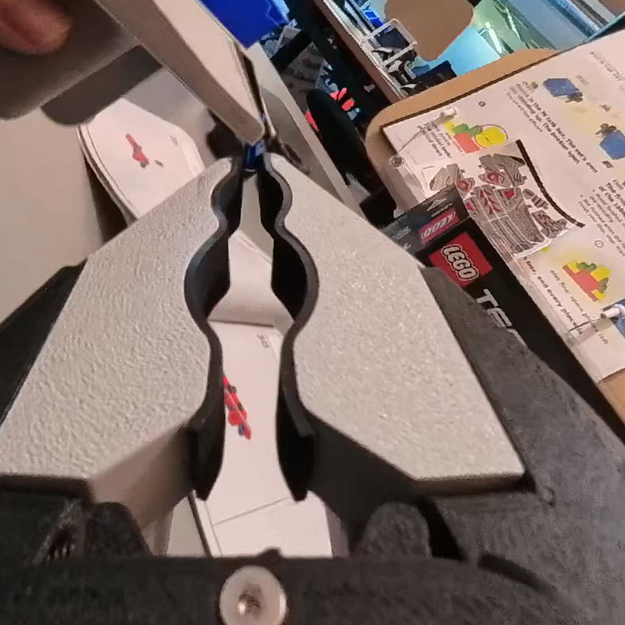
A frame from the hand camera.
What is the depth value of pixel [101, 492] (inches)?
2.6 in

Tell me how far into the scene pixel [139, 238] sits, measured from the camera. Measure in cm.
9.8 cm

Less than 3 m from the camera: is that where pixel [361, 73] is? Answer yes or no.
Yes

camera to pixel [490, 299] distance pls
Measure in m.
0.368 m

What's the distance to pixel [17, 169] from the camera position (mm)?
253 mm

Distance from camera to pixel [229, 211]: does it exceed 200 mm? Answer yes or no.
No

